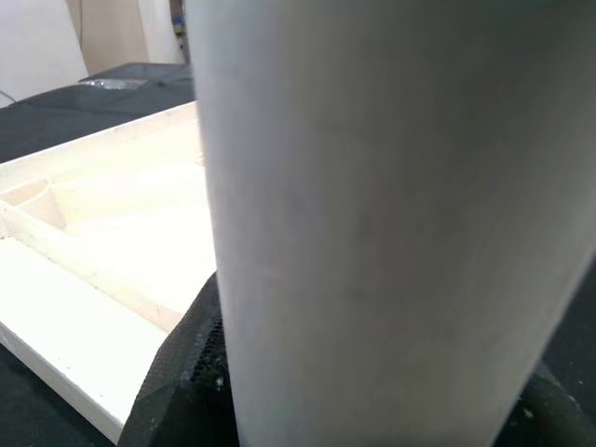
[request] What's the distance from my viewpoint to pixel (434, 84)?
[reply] Maybe 1.4 inches.
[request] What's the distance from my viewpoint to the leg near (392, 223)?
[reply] Maybe 1.6 inches.
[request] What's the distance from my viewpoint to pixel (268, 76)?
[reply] Maybe 1.5 inches.
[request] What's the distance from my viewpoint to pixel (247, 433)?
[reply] Maybe 2.4 inches.
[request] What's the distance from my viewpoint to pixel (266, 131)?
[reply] Maybe 1.6 inches.
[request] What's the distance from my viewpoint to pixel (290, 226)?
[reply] Maybe 1.7 inches.
